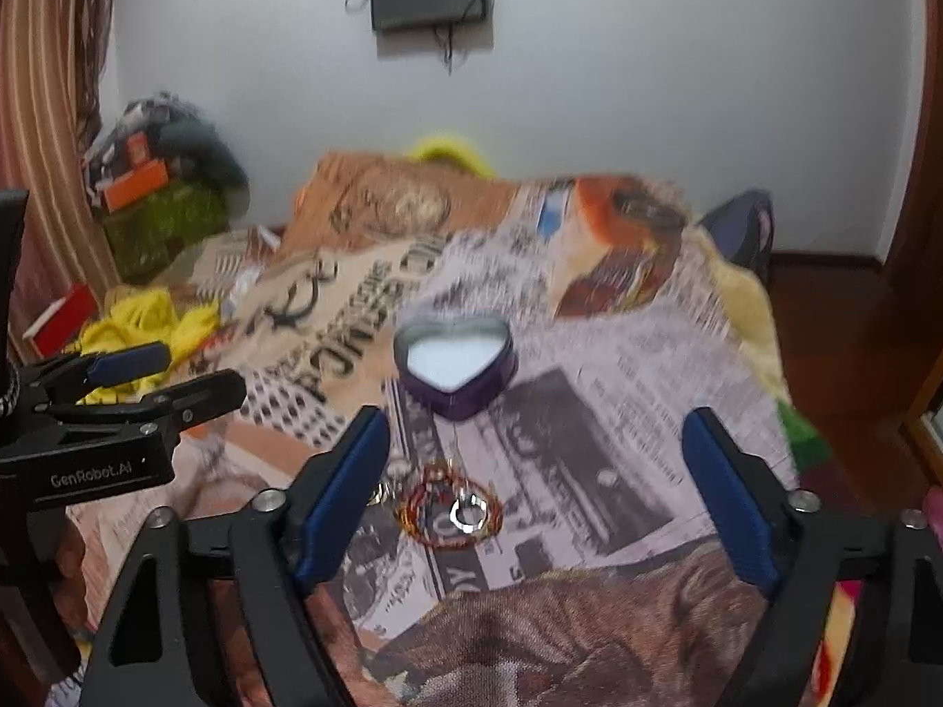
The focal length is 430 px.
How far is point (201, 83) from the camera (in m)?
1.22
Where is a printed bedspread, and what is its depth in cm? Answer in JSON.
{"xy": [605, 617], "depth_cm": 16.9}
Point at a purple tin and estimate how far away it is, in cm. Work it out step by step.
Position in the image: (455, 368)
Edge pixels: (400, 374), (517, 363)
Apparent span = √((517 − 400)² + (374 − 363)²) = 118 px
Real span ≈ 9.5 cm
Depth = focal length × real span / apparent span = 430 × 9.5 / 118 = 34.6 cm
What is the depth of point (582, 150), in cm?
145.9
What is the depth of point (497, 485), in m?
0.25
